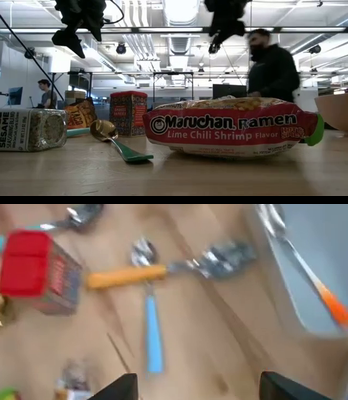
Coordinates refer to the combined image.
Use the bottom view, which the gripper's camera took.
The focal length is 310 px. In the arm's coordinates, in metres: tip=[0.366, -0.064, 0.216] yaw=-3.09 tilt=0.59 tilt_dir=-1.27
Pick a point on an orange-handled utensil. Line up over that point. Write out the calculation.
Orange-handled utensil: pixel (334, 304)
Spot straight below the gripper: (222, 398)
Gap right in the picture: about 0.119 m
Gap up in the picture: about 0.095 m
Picture right, in the arm's axes = (cos(yaw), sin(yaw)) = (cos(-3.09), sin(-3.09)) = (-0.999, -0.052)
Picture up, in the arm's axes = (-sin(yaw), cos(yaw)) = (0.052, -0.999)
Move = gap right * picture right + gap up * picture up = 0.119 * (-0.999, -0.052) + 0.095 * (0.052, -0.999) = (-0.114, -0.101) m
New position = tip + move = (0.366, -0.064) + (-0.114, -0.101) = (0.252, -0.165) m
Length of the move = sqrt((-0.114)^2 + (-0.101)^2) = 0.152 m
Lined up before moving (within 0.02 m)? 0.152 >= 0.02, so no
